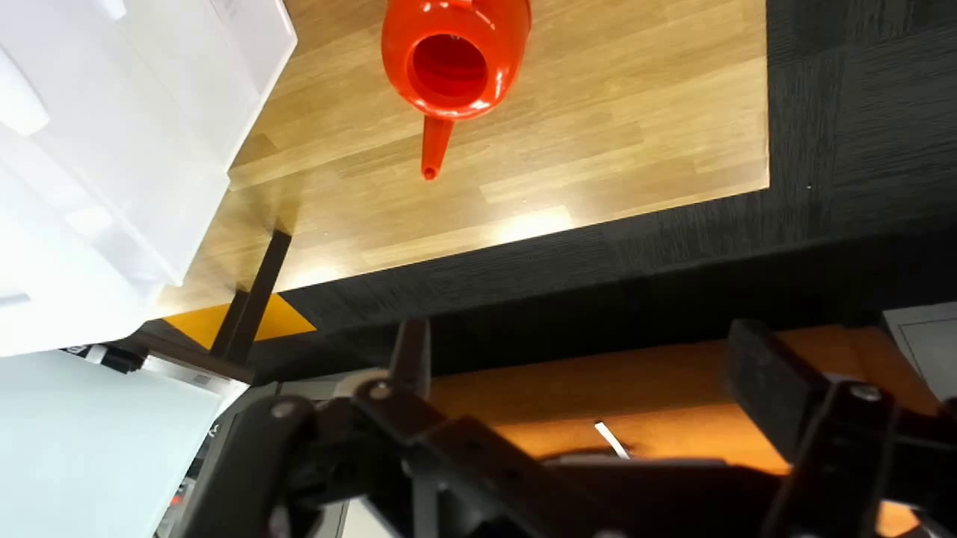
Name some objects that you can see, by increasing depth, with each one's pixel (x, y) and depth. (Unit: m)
- white plastic bin: [122, 124], 0.229 m
- red teapot: [453, 60], 0.414 m

